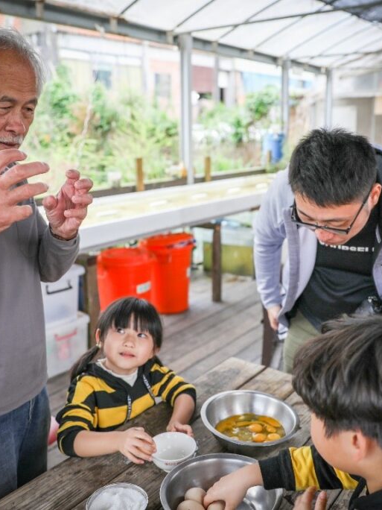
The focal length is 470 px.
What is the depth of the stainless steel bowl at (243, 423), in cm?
165.8
